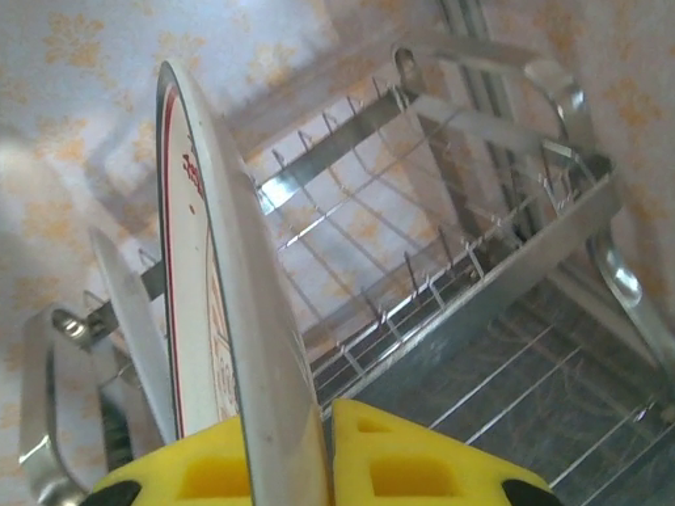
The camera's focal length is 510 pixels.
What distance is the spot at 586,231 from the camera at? Approx. 29.8 cm
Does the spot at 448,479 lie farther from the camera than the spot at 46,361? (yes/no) No
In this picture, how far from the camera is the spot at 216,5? Approx. 47.3 cm
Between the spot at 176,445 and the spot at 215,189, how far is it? Approx. 3.7 cm
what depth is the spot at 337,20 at Approx. 52.4 cm
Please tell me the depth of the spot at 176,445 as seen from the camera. Approx. 7.3 cm
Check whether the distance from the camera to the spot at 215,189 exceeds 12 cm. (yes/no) No
